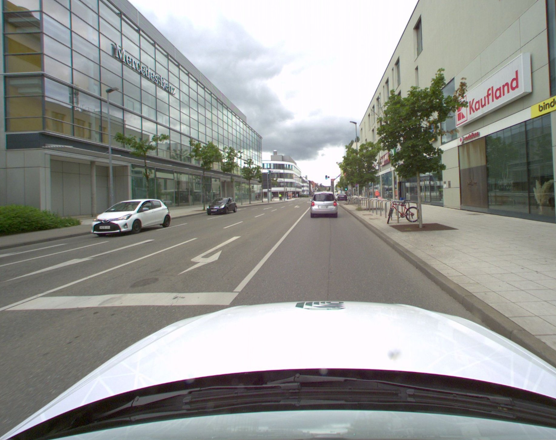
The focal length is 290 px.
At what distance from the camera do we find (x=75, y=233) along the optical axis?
15.3 metres

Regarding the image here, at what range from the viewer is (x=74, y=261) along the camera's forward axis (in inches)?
330

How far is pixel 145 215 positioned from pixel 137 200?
1.26 m

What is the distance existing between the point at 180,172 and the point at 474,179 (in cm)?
3020

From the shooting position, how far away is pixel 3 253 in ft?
36.4

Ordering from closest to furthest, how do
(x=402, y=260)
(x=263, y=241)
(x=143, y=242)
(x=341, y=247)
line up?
1. (x=402, y=260)
2. (x=341, y=247)
3. (x=263, y=241)
4. (x=143, y=242)

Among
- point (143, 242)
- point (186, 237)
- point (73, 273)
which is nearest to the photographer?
point (73, 273)

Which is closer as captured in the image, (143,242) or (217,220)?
(143,242)

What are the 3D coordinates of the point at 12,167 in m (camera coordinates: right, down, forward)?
(-15.32, -3.15, 19.24)

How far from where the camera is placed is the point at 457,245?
6.89 m

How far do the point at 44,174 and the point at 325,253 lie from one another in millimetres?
19480

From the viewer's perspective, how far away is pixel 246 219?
19.2 m

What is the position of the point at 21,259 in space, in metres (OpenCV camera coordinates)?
(-7.05, 1.02, 9.40)

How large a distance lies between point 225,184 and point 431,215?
41.1 meters

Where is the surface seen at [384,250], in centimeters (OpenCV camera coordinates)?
(285, 80, 754)

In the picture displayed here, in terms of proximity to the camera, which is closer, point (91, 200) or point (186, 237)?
point (186, 237)

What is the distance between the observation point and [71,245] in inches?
456

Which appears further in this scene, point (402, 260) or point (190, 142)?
point (190, 142)

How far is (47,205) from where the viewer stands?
19.6 metres

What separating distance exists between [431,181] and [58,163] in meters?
27.0

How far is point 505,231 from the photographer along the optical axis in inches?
327

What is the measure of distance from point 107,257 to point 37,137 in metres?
15.1

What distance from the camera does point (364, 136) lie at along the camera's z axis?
186 feet
